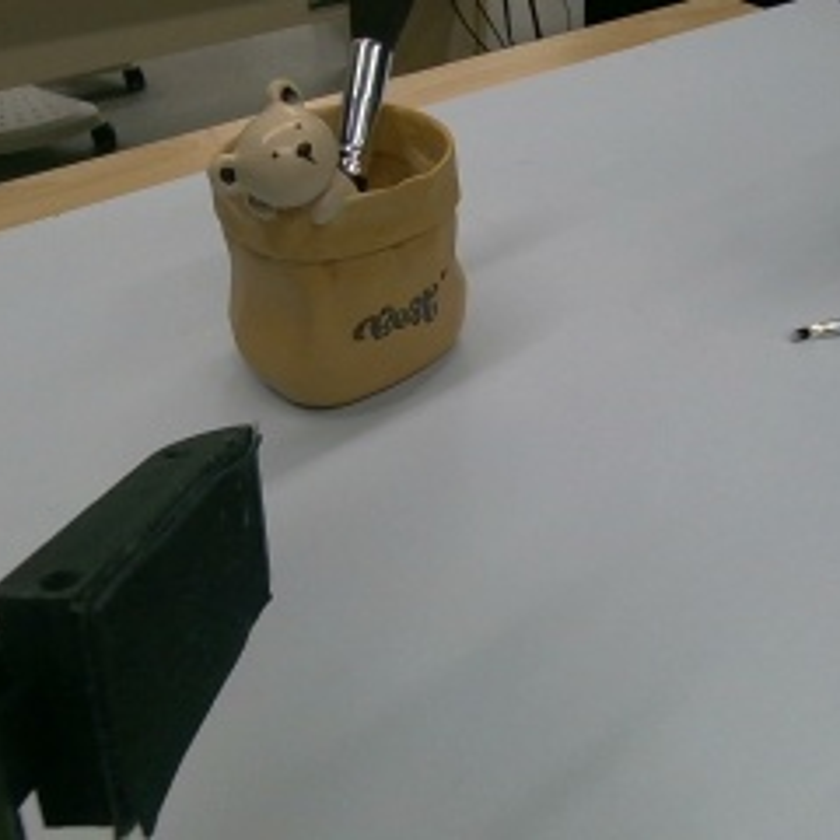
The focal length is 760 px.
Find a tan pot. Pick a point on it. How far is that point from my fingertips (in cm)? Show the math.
Where the fingertips would meet: pixel (562, 470), depth ≈ 11.4 cm
Tan pot: pixel (351, 285), depth ≈ 23.7 cm
Ahead = object depth - fingertip depth = 23.7 - 11.4 = 12.3 cm
Right of the fingertips ≈ -5.5 cm
Down from the fingertips ≈ -5.0 cm
Straight-line distance = √(ahead² + right² + down²) = √(12.3² + (-5.5)² + (-5.0)²) = 14.4 cm
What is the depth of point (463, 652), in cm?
20.4
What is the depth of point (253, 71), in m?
2.045
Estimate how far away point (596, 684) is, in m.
0.197
